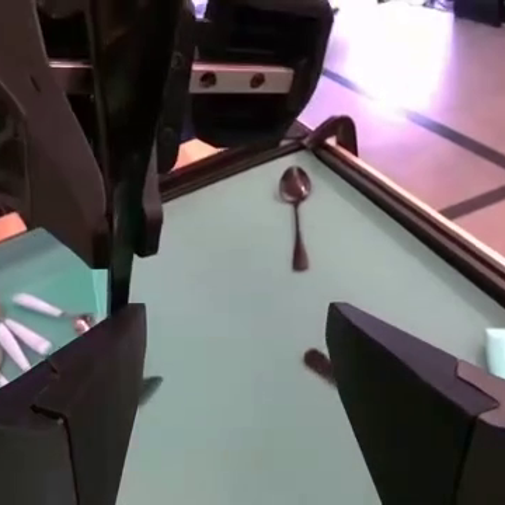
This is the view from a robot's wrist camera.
[request] How far to the left or right of where the gripper is pointing is the spoon at (x=125, y=183)?
[reply] Just about 2.7 cm to the left.
[request] Estimate how far from the lens the spoon at (x=125, y=183) is.
[reply] That's 9.7 cm.
